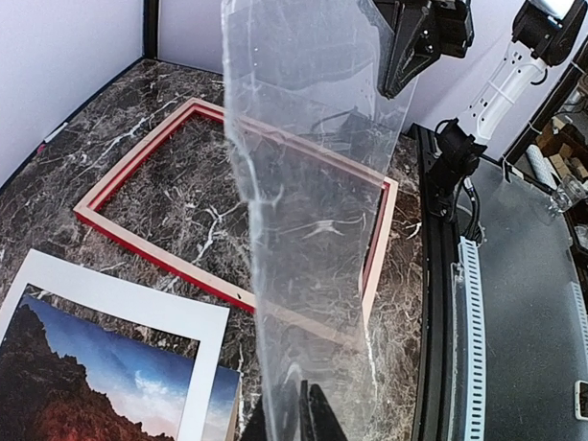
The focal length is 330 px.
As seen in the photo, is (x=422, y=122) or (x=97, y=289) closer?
(x=97, y=289)

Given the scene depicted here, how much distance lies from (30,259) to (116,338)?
18.1 cm

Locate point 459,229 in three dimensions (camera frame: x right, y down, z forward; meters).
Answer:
(0.322, 0.017, 0.584)

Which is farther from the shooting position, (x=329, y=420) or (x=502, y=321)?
(x=502, y=321)

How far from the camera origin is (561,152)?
2.685 meters

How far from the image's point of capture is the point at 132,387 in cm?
30.3

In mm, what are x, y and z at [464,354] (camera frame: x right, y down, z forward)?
(258, 200, 423)

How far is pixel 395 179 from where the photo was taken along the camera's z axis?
0.622m

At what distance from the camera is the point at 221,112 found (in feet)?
2.016

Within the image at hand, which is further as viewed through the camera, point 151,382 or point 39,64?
point 39,64

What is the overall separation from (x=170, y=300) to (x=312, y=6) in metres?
0.356

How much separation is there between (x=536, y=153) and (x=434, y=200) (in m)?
3.056

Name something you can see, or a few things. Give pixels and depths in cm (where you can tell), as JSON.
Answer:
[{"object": "marble desk", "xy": [62, 165], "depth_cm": 45.8}, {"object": "pane", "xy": [312, 184]}, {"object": "white mat", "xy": [129, 294], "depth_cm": 37.0}]

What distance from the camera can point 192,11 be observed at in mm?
674

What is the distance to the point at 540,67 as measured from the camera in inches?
14.79

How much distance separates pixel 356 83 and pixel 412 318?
37.7 cm

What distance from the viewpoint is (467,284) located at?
505 mm

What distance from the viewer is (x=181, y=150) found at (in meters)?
0.540
